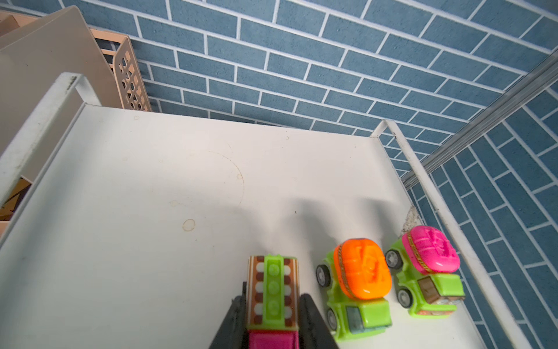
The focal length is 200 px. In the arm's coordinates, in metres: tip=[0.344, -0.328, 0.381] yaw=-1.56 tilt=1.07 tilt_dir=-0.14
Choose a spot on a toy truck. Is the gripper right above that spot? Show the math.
Toy truck: pixel (273, 280)
Going straight down, the gripper lands at: (272, 297)
Gap right in the picture: about -0.005 m
Gap up in the picture: about 0.003 m
Picture right, in the arm's axes = (cos(yaw), sin(yaw)) = (cos(-1.56), sin(-1.56)) = (0.011, -1.000)
Picture up, in the arm's axes = (-sin(yaw), cos(yaw)) = (1.000, 0.011)
Move = gap right * picture right + gap up * picture up = -0.005 * (0.011, -1.000) + 0.003 * (1.000, 0.011) = (0.003, 0.005) m
Goal = tip + move = (0.344, -0.328) + (0.003, 0.005) = (0.347, -0.323) m
Distance to move = sqrt(0.003^2 + 0.005^2) = 0.006 m
Lined up (within 0.02 m)? 0.006 < 0.02, so yes
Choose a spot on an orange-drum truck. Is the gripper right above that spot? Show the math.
Orange-drum truck: pixel (360, 269)
Going straight down, the gripper lands at: (272, 297)
Gap right in the picture: about 0.045 m
Gap up in the picture: about 0.012 m
Picture right, in the arm's axes = (cos(yaw), sin(yaw)) = (cos(-1.56), sin(-1.56)) = (0.011, -1.000)
Picture up, in the arm's axes = (-sin(yaw), cos(yaw)) = (1.000, 0.011)
Move = gap right * picture right + gap up * picture up = 0.045 * (0.011, -1.000) + 0.012 * (1.000, 0.011) = (0.012, -0.045) m
Goal = tip + move = (0.344, -0.328) + (0.012, -0.045) = (0.356, -0.373) m
Distance to move = sqrt(0.012^2 + (-0.045)^2) = 0.047 m
Lined up (within 0.02 m)? 0.047 >= 0.02, so no
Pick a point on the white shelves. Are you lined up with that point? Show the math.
White shelves: pixel (150, 211)
Going straight down, the gripper lands at: (272, 297)
Gap right in the picture: about -0.076 m
Gap up in the picture: about 0.049 m
Picture right, in the arm's axes = (cos(yaw), sin(yaw)) = (cos(-1.56), sin(-1.56)) = (0.011, -1.000)
Picture up, in the arm's axes = (-sin(yaw), cos(yaw)) = (1.000, 0.011)
Move = gap right * picture right + gap up * picture up = -0.076 * (0.011, -1.000) + 0.049 * (1.000, 0.011) = (0.048, 0.077) m
Goal = tip + move = (0.344, -0.328) + (0.048, 0.077) = (0.392, -0.251) m
Distance to move = sqrt(0.048^2 + 0.077^2) = 0.091 m
Lined up (within 0.02 m)? 0.091 >= 0.02, so no
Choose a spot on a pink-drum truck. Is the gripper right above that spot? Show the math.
Pink-drum truck: pixel (430, 253)
Going straight down, the gripper lands at: (272, 297)
Gap right in the picture: about 0.101 m
Gap up in the picture: about 0.024 m
Picture right, in the arm's axes = (cos(yaw), sin(yaw)) = (cos(-1.56), sin(-1.56)) = (0.011, -1.000)
Picture up, in the arm's axes = (-sin(yaw), cos(yaw)) = (1.000, 0.011)
Move = gap right * picture right + gap up * picture up = 0.101 * (0.011, -1.000) + 0.024 * (1.000, 0.011) = (0.025, -0.101) m
Goal = tip + move = (0.344, -0.328) + (0.025, -0.101) = (0.369, -0.429) m
Distance to move = sqrt(0.025^2 + (-0.101)^2) = 0.104 m
Lined up (within 0.02 m)? 0.104 >= 0.02, so no
